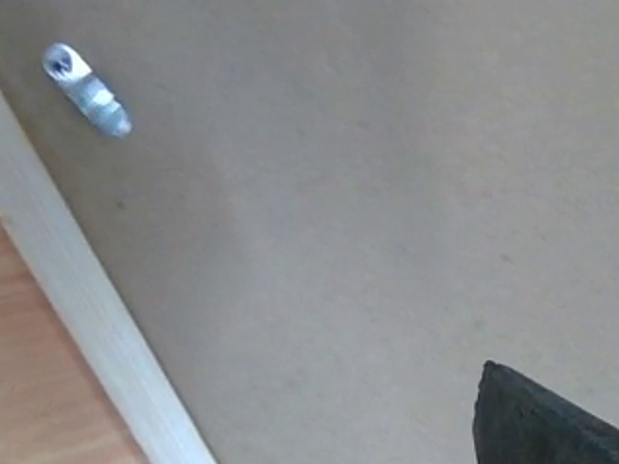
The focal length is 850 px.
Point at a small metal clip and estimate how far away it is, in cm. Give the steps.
Location: (87, 91)
Endpoints: (48, 47), (125, 135)
Span in the image = √((125 - 48)² + (135 - 47)²) = 117 px
True span ≈ 2.7 cm
Distance from the camera = focal length × true span / span in the image = 850 × 2.7 / 117 = 19.6 cm
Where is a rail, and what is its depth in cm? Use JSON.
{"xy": [38, 226], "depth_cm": 20.8}
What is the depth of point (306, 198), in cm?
22.6
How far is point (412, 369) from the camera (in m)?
0.254
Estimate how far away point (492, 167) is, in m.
0.238
